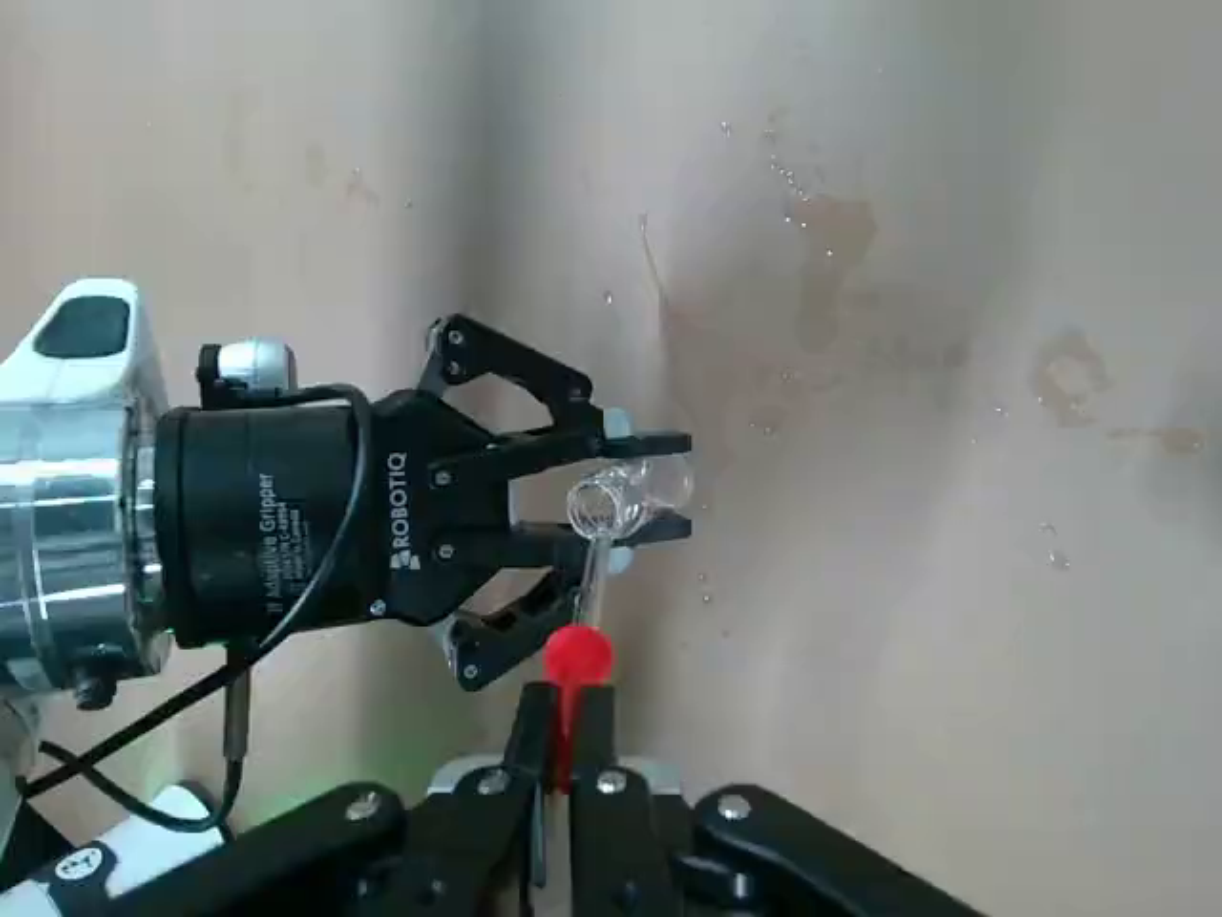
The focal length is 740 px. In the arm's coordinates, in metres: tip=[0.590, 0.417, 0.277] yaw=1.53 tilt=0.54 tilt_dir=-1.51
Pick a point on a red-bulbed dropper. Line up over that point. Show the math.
Red-bulbed dropper: at (579, 652)
Spot straight below the gripper: (867, 486)
Offset right in the image ≈ -0.006 m
Offset up in the image ≈ 0.010 m (measured parallel to the ground, though from here the point appears below the landing spot)
Image right, in the arm's axes = (cos(yaw), sin(yaw)) = (cos(1.53), sin(1.53)) = (0.041, 0.999)
Image up, in the arm's axes = (-sin(yaw), cos(yaw)) = (-0.999, 0.041)
Move = offset right × image right + offset up × image up = -0.006 × (0.041, 0.999) + 0.010 × (-0.999, 0.041) = (-0.010, -0.006) m
Target = tip + move = (0.590, 0.417) + (-0.010, -0.006) = (0.580, 0.411) m
Distance to move = √((-0.010)² + (-0.006)²) = 0.012 m
Lined up to begin with (within 0.02 m)? 0.012 < 0.02, so yes
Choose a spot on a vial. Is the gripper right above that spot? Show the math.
Vial: at (602, 507)
Spot straight below the gripper: (867, 486)
Offset right in the image ≈ -0.054 m
Offset up in the image ≈ 0.020 m (measured parallel to the ground, though from here the point appears below the landing spot)
Image right, in the arm's axes = (cos(yaw), sin(yaw)) = (cos(1.53), sin(1.53)) = (0.041, 0.999)
Image up, in the arm's axes = (-sin(yaw), cos(yaw)) = (-0.999, 0.041)
Move = offset right × image right + offset up × image up = -0.054 × (0.041, 0.999) + 0.020 × (-0.999, 0.041) = (-0.022, -0.053) m
Target = tip + move = (0.590, 0.417) + (-0.022, -0.053) = (0.568, 0.364) m
Distance to move = √((-0.022)² + (-0.053)²) = 0.057 m
Lined up (within 0.02 m)? 0.057 ≥ 0.02, so no
